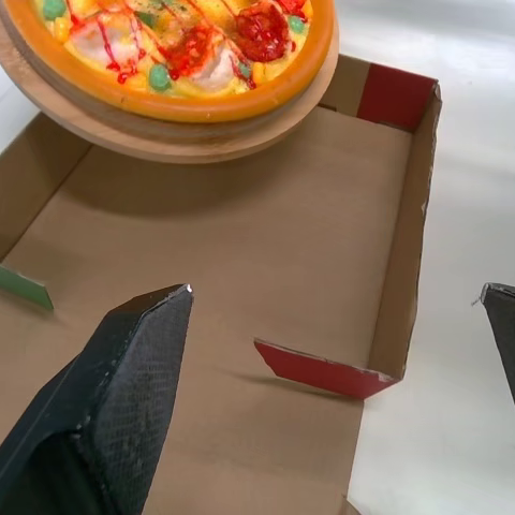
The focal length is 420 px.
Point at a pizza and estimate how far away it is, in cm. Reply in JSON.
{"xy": [182, 48], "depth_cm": 21.2}
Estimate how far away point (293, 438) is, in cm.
19.9
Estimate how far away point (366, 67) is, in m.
0.290
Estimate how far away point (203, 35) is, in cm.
21.6
